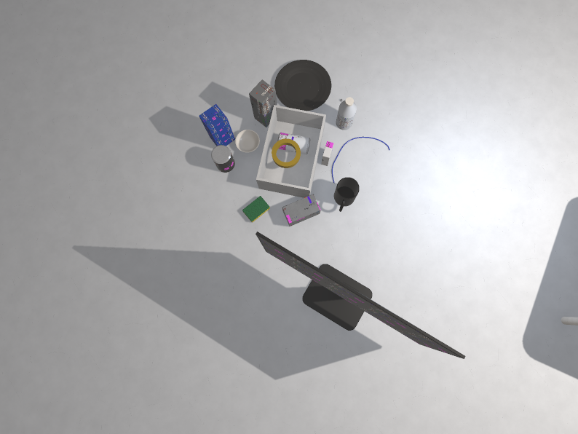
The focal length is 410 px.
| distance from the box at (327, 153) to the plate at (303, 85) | 0.4 metres |
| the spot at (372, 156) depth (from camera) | 1.6 metres |
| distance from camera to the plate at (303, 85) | 1.7 metres |
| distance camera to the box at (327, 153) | 1.5 metres |
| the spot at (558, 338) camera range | 1.5 metres |
